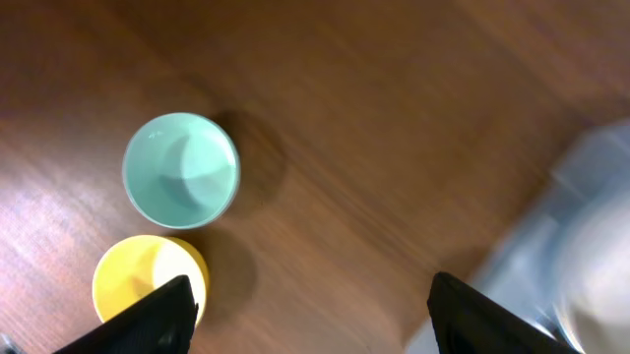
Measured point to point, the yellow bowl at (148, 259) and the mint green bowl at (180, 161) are 12.1 centimeters apart.
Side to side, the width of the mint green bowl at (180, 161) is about 11.9 centimeters.
